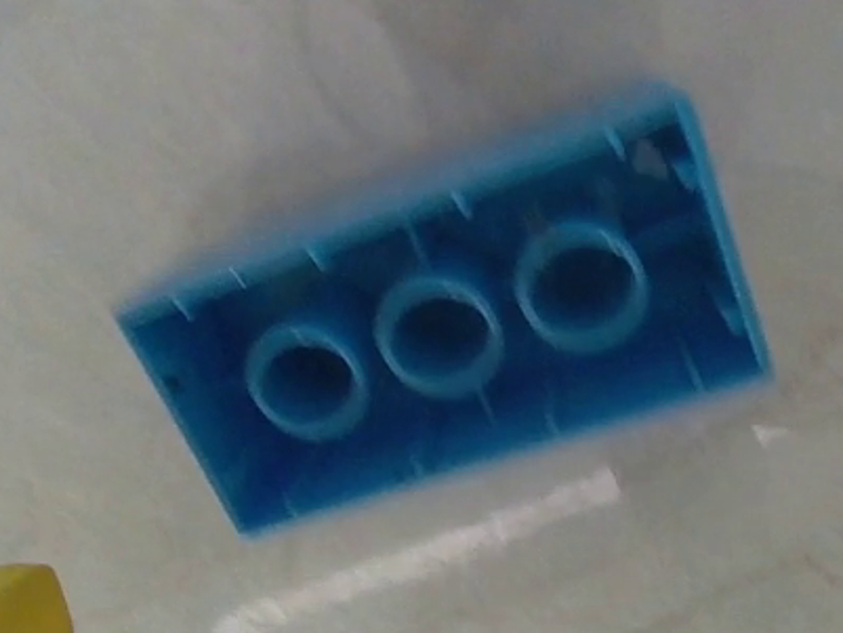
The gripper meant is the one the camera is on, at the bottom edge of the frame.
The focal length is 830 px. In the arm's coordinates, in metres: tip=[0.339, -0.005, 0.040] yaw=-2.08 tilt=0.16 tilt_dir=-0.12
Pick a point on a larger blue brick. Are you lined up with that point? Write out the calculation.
Larger blue brick: pixel (545, 289)
Where the gripper would land: (486, 475)
Gap right in the picture ≈ 0.007 m
Gap up in the picture ≈ 0.034 m
Picture right, in the arm's axes = (cos(yaw), sin(yaw)) = (cos(-2.08), sin(-2.08)) = (-0.487, -0.873)
Picture up, in the arm's axes = (-sin(yaw), cos(yaw)) = (0.873, -0.487)
Move = gap right × picture right + gap up × picture up = 0.007 × (-0.487, -0.873) + 0.034 × (0.873, -0.487) = (0.026, -0.023) m
New position = tip + move = (0.339, -0.005) + (0.026, -0.023) = (0.365, -0.028) m
Length of the move = √(0.026² + (-0.023)²) = 0.035 m
Lined up (within 0.02 m)? 0.035 ≥ 0.02, so no
